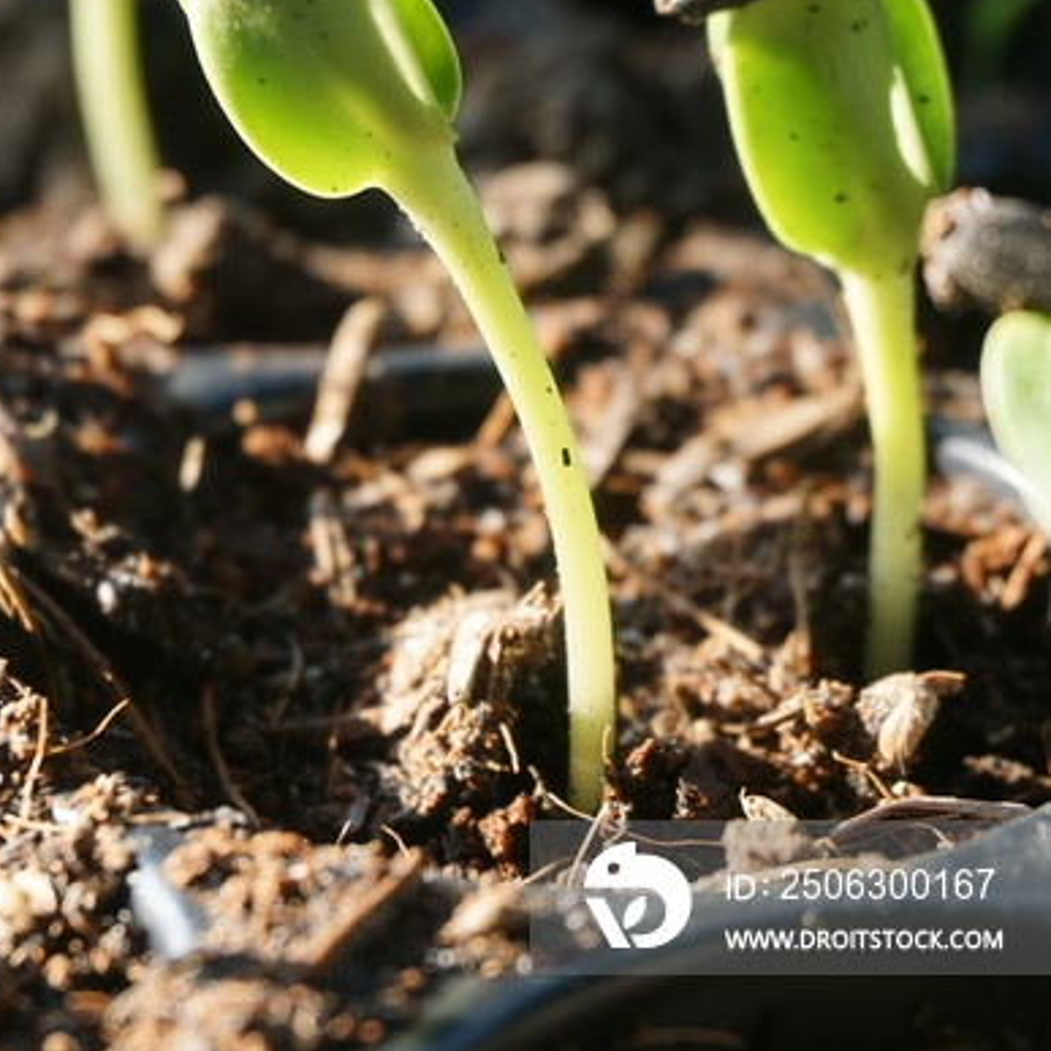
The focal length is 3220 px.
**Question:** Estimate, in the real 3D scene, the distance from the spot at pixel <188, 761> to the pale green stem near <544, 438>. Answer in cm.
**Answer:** 2.7 cm

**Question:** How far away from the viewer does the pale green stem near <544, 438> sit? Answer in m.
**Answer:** 0.164 m

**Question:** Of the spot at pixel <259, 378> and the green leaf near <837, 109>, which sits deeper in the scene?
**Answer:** the spot at pixel <259, 378>

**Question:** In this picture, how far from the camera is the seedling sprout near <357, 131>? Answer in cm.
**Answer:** 16.0 cm

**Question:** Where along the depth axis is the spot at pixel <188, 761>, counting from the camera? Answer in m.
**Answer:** 0.171 m

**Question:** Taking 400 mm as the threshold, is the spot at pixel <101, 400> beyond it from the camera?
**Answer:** no

